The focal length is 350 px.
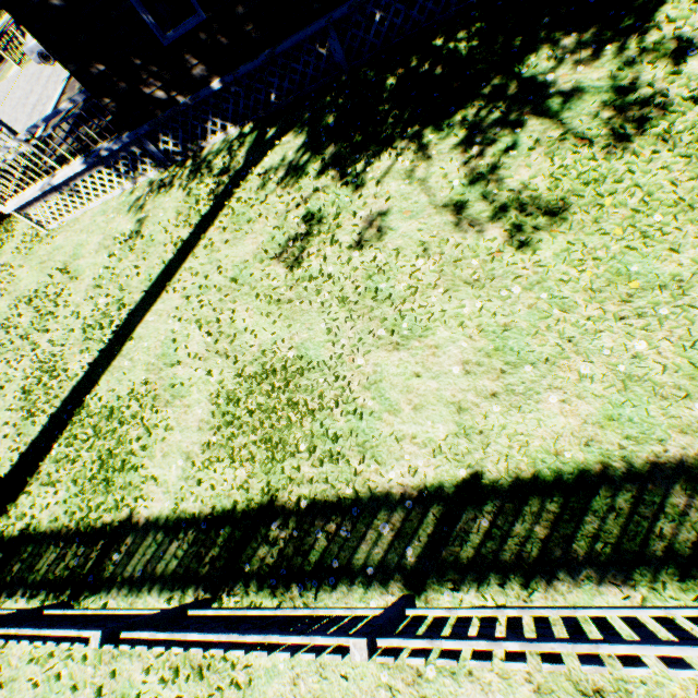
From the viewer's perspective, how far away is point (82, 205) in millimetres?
10031

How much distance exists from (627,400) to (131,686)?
651cm

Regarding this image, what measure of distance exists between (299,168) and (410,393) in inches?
204

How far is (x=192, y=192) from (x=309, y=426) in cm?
666

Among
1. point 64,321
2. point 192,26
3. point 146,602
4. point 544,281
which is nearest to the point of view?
point 544,281

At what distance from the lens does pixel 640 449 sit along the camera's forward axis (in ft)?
10.5

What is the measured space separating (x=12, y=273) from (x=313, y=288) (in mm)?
10826

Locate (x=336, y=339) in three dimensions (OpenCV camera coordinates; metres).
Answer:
(-0.18, -0.13, 4.93)

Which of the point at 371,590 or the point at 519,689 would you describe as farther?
the point at 371,590

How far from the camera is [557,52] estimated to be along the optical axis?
5.41 meters

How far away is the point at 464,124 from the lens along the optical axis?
18.4 ft

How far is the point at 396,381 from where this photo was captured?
173 inches

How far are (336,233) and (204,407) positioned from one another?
11.6 feet

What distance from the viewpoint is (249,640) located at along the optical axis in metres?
2.77

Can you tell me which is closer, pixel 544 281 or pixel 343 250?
pixel 544 281

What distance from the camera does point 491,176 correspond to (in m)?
5.02

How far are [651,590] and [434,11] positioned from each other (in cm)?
977

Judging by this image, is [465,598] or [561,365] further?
[561,365]

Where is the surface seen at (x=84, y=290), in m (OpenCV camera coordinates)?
(-6.38, -1.41, 8.41)

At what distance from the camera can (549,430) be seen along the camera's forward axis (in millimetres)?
3555

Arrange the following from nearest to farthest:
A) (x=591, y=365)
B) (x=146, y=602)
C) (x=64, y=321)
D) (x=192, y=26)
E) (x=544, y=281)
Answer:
1. (x=591, y=365)
2. (x=544, y=281)
3. (x=146, y=602)
4. (x=192, y=26)
5. (x=64, y=321)

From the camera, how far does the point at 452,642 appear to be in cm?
228

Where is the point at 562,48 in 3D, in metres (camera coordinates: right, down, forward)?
(3.31, -4.66, 5.41)
